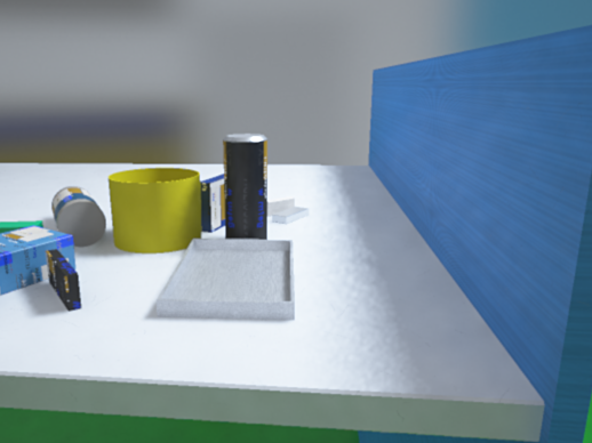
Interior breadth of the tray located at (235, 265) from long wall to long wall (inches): 4.4
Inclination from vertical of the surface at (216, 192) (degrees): 0
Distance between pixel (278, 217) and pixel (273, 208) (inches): 1.7
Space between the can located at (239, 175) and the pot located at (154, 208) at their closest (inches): 1.2
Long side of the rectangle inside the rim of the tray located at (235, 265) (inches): 6.8
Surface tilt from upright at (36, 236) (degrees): 90
